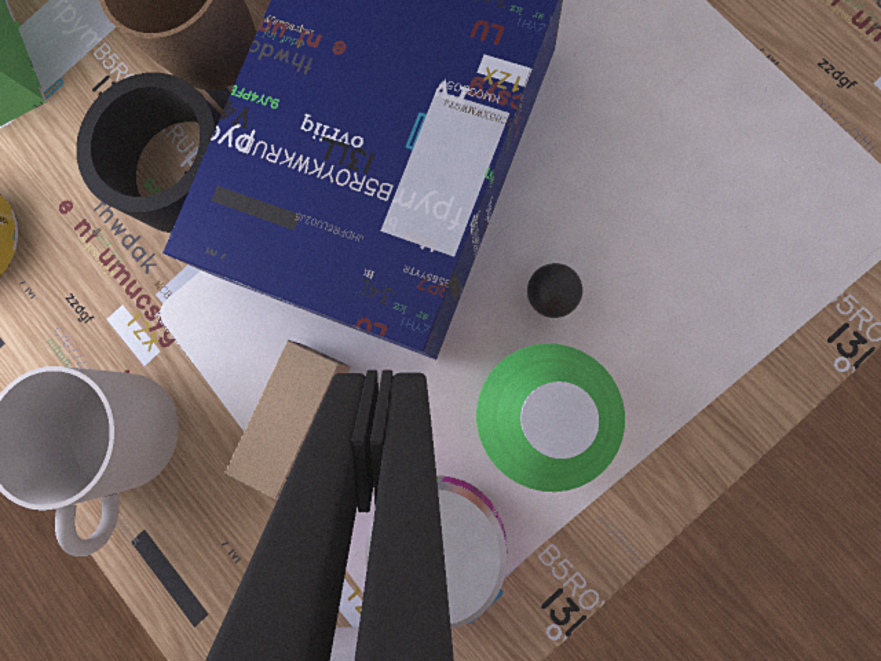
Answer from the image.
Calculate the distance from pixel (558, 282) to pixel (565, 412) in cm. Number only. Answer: 13.8
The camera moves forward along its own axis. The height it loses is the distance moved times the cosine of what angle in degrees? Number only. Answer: 9
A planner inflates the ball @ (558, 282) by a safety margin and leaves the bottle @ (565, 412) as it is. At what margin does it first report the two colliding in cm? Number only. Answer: 2.6
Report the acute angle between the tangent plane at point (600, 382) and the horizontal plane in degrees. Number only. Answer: 54
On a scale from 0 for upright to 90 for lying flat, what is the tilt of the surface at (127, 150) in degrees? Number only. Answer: 0
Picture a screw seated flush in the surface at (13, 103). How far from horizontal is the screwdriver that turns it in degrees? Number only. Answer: 0
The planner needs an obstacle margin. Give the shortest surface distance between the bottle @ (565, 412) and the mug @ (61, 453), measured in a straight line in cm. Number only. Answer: 21.1
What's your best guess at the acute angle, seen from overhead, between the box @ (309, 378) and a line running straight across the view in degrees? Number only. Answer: 66
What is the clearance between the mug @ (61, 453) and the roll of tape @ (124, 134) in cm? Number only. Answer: 10.3
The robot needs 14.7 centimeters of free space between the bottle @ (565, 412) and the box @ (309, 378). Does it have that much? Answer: No.
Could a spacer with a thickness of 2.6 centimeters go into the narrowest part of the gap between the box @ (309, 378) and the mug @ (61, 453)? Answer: Yes.
